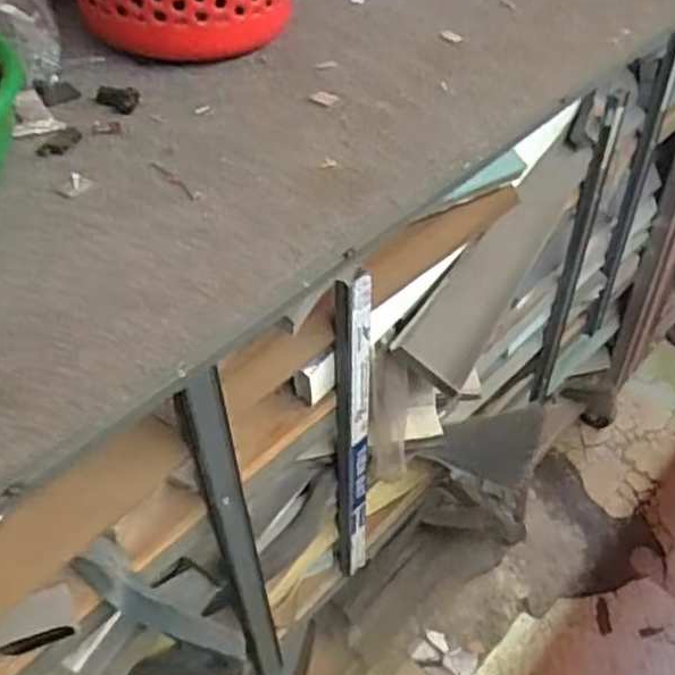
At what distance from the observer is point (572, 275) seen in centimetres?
103.1

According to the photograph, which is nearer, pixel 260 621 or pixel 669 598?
pixel 260 621

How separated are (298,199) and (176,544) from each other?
11.92 inches

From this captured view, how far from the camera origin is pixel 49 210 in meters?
0.55

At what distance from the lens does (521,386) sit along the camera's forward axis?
1.12m

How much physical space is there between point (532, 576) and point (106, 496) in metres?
1.04

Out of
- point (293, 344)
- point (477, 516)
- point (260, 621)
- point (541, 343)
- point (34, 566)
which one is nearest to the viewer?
point (34, 566)

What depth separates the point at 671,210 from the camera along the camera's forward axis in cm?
125.8

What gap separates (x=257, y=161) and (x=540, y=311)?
56.9cm

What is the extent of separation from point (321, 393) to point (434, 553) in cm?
66.5

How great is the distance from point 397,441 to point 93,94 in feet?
1.42

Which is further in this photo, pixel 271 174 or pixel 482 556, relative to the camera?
pixel 482 556

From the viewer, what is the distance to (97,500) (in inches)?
22.14

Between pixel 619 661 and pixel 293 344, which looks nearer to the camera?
pixel 293 344

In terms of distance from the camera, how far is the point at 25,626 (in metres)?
0.57

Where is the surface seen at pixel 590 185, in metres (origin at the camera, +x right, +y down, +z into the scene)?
(0.302, -0.182, 0.924)

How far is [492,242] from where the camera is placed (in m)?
0.78

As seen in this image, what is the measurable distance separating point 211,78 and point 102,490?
0.34 metres

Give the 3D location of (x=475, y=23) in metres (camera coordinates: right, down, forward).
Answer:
(0.130, -0.296, 0.735)

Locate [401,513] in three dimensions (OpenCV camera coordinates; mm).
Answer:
(84, 226, 1025)

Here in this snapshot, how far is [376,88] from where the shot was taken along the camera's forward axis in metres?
0.65

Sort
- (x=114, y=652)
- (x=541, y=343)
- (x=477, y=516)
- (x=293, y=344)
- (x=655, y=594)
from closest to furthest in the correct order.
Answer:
(x=293, y=344)
(x=114, y=652)
(x=541, y=343)
(x=477, y=516)
(x=655, y=594)

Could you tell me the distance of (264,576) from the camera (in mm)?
811
